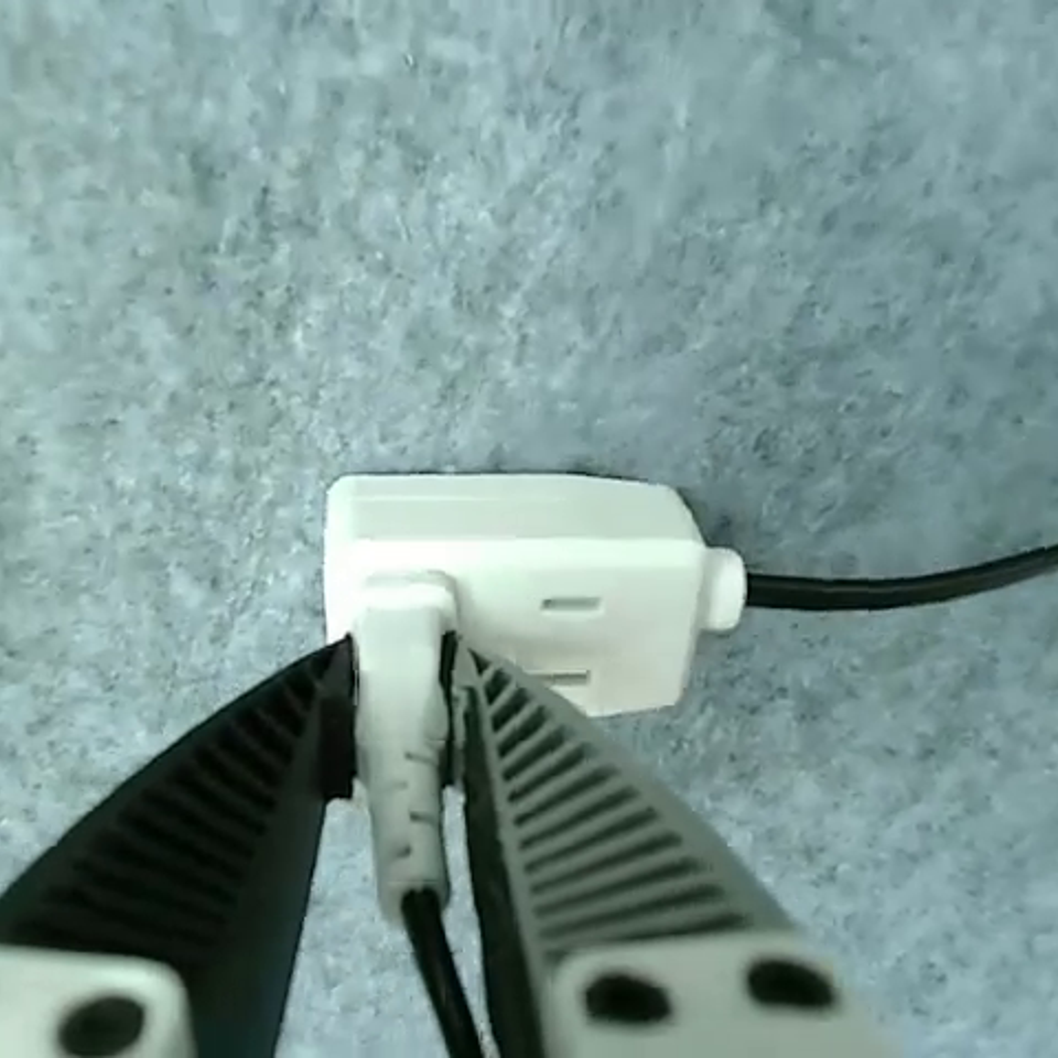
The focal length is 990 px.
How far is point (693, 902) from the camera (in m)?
0.083
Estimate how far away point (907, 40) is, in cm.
10.6
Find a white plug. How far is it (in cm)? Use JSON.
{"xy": [408, 741], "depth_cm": 11.3}
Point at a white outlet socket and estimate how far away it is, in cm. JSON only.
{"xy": [567, 585], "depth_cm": 12.2}
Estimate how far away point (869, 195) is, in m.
0.113
